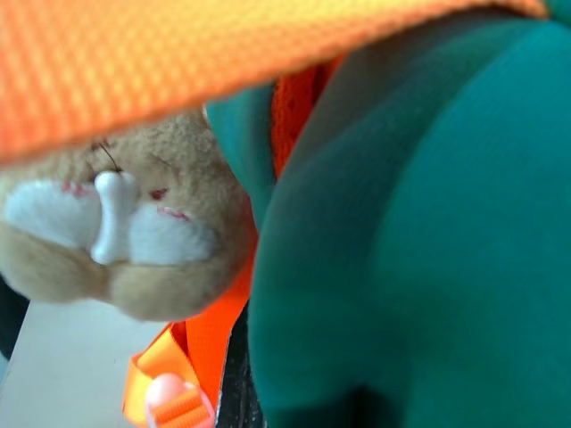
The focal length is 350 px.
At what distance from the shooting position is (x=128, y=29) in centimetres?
6.6

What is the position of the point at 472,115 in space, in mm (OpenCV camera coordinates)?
(36, -19, 66)

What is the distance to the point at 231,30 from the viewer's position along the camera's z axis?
68 millimetres

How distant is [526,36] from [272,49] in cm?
4.5

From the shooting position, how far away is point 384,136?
0.069 metres

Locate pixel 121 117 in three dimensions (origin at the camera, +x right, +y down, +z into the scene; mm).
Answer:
(-28, -17, 62)

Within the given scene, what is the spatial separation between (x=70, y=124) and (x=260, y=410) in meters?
0.063

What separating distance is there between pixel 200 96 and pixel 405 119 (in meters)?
0.039

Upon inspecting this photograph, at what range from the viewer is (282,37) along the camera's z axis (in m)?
0.068

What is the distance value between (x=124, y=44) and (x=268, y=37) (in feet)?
0.090

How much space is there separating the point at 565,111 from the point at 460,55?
21 mm

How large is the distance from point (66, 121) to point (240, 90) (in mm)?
31

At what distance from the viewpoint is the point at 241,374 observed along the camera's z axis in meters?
0.072

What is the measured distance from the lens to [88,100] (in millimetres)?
62

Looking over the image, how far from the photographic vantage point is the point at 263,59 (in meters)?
0.067

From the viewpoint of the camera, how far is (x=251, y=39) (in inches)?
2.63

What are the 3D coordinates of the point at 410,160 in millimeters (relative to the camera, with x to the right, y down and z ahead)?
(25, -10, 69)

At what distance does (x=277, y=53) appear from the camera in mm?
67
